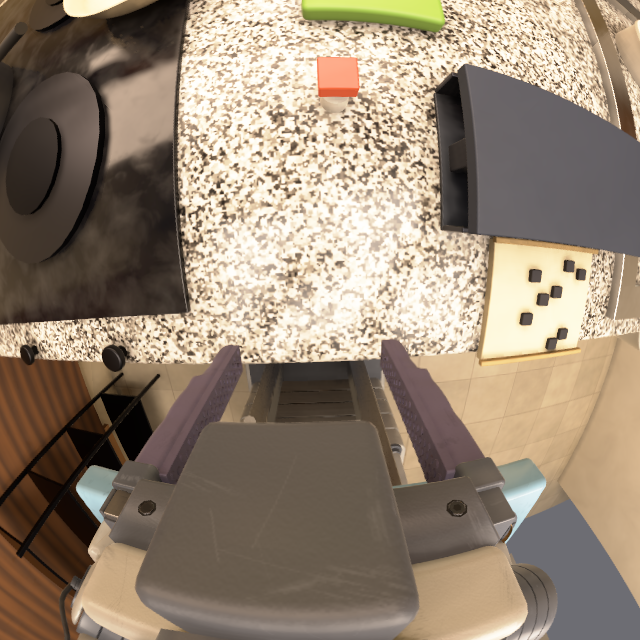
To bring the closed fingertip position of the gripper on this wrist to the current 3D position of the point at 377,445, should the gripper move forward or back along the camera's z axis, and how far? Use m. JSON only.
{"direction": "back", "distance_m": 0.125}

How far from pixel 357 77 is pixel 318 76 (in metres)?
0.032

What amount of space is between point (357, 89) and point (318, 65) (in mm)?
39

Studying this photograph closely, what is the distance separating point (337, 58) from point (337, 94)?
3.4 centimetres

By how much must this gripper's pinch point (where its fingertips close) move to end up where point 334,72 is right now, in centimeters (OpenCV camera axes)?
(1.7, -22.2, 1.2)

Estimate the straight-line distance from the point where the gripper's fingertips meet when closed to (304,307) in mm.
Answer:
151

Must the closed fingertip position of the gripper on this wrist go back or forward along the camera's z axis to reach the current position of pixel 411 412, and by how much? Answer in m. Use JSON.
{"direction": "back", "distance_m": 0.062}

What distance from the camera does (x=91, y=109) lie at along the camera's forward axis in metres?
0.210

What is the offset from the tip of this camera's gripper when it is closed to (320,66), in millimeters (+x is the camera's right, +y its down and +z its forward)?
(6, -228, 10)

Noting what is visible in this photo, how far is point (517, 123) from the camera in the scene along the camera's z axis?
0.178 meters

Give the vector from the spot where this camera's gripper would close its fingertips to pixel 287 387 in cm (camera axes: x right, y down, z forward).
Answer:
(-11.8, 23.5, 92.1)

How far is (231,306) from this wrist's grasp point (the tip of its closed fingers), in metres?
0.176

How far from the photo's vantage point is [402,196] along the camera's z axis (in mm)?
277

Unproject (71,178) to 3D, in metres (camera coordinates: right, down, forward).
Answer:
(-0.303, -0.172, 0.236)

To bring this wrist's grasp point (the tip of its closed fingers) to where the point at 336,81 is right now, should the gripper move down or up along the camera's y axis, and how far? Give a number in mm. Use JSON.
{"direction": "up", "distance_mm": 214}

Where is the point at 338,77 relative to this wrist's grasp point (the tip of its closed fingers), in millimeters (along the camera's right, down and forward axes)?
(21, -218, 14)

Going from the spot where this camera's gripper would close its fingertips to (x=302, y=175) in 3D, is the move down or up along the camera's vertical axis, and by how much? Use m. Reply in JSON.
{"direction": "up", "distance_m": 0.166}

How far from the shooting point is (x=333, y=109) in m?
0.238

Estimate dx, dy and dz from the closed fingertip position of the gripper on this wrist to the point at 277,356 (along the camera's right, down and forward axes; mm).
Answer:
(-43, 21, 165)

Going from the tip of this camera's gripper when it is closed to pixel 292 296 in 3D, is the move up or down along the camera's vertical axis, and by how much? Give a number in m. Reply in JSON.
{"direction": "up", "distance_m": 0.046}
